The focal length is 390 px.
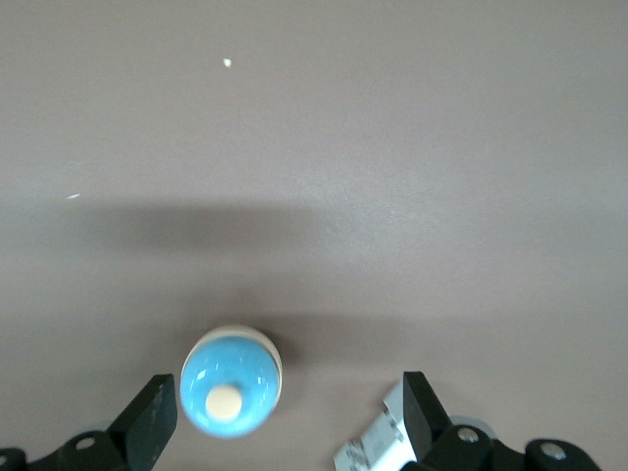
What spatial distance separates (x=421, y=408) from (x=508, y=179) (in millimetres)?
193

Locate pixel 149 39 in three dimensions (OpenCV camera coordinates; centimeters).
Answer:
(-10.2, -12.2, 23.9)

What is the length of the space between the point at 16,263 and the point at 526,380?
345 millimetres

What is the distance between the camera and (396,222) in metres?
0.256

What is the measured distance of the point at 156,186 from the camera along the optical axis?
24.4cm

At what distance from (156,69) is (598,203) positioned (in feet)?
1.005

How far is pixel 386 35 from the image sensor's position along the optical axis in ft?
0.818

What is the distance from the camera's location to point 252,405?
22.0cm

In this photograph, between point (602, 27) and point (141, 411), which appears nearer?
point (141, 411)

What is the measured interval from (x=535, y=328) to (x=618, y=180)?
11.7 centimetres

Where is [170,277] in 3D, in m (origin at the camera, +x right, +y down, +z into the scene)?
(-0.092, 0.027, 0.247)

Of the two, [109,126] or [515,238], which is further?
[515,238]

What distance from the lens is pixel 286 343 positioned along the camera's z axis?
0.836 feet

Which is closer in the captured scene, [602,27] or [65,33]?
[65,33]

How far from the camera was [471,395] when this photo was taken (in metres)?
0.264

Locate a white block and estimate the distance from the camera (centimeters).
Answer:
(378, 447), 23.7 centimeters

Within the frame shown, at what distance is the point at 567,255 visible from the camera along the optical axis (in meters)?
0.264

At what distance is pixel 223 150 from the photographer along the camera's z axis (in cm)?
24.6
